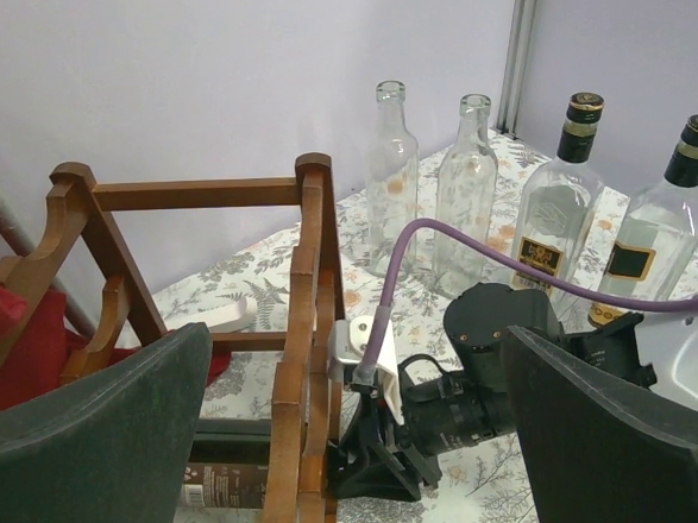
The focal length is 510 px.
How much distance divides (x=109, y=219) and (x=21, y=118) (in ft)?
0.497

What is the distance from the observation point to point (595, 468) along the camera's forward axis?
0.090m

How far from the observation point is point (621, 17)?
739mm

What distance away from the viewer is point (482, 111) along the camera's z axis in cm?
49.8

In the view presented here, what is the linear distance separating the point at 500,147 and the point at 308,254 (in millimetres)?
667

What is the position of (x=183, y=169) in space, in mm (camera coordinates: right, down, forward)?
(-204, -114, 641)

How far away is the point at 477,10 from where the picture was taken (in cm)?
79.9

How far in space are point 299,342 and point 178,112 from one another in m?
0.401

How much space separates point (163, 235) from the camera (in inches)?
26.51

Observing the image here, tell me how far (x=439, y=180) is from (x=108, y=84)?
1.185 feet

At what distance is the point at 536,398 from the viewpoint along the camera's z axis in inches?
4.69

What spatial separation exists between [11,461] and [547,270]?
53.6cm

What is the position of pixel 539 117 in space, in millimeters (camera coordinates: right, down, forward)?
(351, -265, 931)

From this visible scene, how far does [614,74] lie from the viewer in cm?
78.4

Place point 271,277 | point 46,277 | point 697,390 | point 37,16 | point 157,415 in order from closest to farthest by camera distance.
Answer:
point 157,415
point 697,390
point 46,277
point 37,16
point 271,277

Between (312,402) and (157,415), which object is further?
(312,402)

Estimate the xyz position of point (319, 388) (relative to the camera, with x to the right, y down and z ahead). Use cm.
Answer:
(-2.4, 10.2, 41.1)

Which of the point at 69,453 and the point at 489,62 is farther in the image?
the point at 489,62

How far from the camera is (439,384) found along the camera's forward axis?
1.279 feet

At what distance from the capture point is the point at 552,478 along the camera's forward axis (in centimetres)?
10.9

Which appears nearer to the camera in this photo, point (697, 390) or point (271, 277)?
point (697, 390)

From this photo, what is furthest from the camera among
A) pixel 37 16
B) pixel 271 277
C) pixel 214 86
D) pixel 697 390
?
pixel 271 277

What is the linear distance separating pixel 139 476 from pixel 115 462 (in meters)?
0.012
